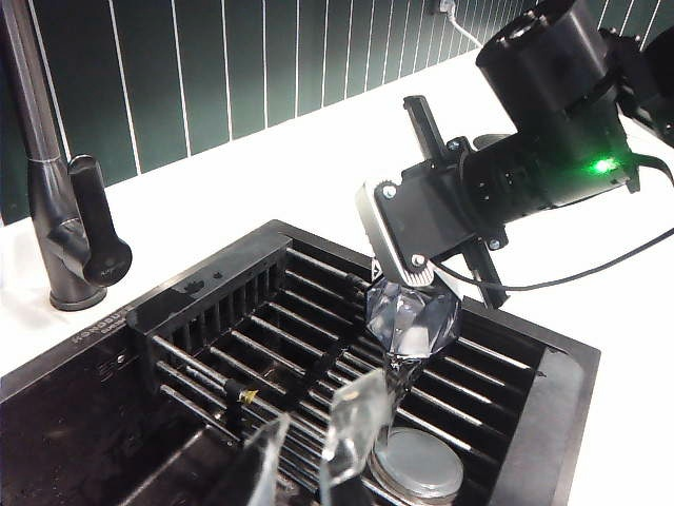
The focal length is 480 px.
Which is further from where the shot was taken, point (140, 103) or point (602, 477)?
point (140, 103)

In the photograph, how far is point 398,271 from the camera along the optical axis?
29.1 cm

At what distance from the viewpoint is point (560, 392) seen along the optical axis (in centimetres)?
40.4

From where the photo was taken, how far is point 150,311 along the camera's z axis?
441 millimetres

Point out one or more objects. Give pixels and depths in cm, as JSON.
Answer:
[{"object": "sink", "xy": [100, 339], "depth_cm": 40.9}, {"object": "faucet", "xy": [63, 226], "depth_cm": 39.6}]

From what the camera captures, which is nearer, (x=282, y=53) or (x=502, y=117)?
(x=282, y=53)

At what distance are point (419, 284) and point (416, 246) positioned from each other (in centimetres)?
2.4

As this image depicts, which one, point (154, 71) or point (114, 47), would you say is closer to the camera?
point (114, 47)

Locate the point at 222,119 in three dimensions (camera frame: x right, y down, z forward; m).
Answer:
(-0.165, -0.180, 0.642)

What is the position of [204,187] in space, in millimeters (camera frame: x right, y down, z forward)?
(-190, -90, 643)

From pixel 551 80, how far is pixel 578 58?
1.7 centimetres

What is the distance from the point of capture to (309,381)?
480 millimetres

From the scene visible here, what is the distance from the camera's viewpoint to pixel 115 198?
52.8cm

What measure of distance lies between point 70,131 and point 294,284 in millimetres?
284

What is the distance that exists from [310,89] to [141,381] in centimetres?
52.7

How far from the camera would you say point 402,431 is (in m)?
0.428

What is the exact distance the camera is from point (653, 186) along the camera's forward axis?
0.820m

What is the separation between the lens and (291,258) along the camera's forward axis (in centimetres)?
57.0
